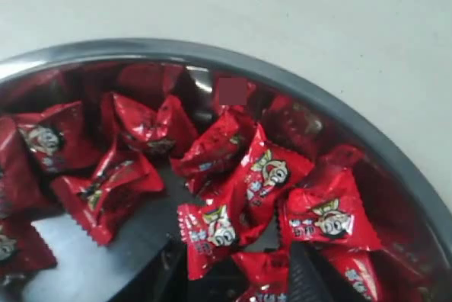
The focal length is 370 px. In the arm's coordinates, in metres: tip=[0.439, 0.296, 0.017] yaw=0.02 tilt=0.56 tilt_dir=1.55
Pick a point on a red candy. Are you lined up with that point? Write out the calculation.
Red candy: pixel (56, 137)
Where the gripper would land: (239, 263)
Offset right in the image ≈ -0.066 m
Offset up in the image ≈ 0.043 m
Image right, in the arm's axes = (cos(yaw), sin(yaw)) = (cos(0.02), sin(0.02)) = (1.000, 0.020)
Image up, in the arm's axes = (-sin(yaw), cos(yaw)) = (-0.020, 1.000)
Move = offset right · image right + offset up · image up = -0.066 · (1.000, 0.020) + 0.043 · (-0.020, 1.000) = (-0.067, 0.042) m
New position = tip + move = (0.439, 0.296) + (-0.067, 0.042) = (0.372, 0.338) m
Distance to move = √((-0.067)² + 0.042²) = 0.079 m
Lined up (within 0.02 m)? 0.079 ≥ 0.02, so no
